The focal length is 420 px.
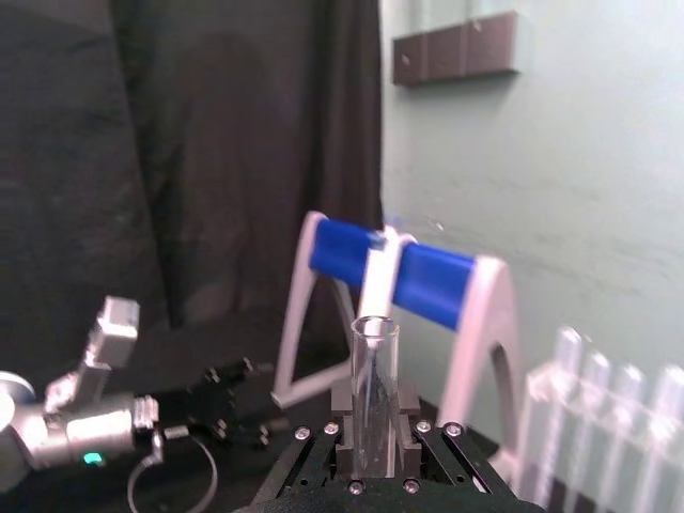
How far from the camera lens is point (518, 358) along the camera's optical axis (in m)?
0.42

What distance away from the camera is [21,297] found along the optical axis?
674 millimetres

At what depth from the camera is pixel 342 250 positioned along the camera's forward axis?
1.722 feet

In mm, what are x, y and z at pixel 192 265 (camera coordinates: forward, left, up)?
(836, 296, -17)

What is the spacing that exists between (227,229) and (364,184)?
1.040 feet

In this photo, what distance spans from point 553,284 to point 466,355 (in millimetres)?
451

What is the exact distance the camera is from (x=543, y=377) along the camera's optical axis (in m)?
0.35

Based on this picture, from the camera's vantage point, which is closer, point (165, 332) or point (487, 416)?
point (165, 332)

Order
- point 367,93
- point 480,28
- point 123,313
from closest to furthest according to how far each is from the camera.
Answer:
1. point 123,313
2. point 480,28
3. point 367,93

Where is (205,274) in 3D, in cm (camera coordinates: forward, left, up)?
(85.9, 27.7, -3.5)

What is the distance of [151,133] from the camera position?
725mm

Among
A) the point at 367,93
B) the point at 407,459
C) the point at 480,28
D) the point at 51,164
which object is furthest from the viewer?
the point at 367,93

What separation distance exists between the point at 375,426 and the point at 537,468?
1.018 ft

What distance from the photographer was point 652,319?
2.056ft

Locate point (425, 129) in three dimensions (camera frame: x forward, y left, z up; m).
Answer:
(0.868, -0.174, 0.263)

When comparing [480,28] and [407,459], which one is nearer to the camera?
[407,459]

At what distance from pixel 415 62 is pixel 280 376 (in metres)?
0.63

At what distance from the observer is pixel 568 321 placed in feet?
2.38

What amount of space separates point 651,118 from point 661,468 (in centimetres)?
49.0

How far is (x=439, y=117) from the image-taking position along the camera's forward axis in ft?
2.75

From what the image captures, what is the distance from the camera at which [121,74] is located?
66.5 centimetres

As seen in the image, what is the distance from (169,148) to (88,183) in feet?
0.48

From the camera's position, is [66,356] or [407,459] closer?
[407,459]
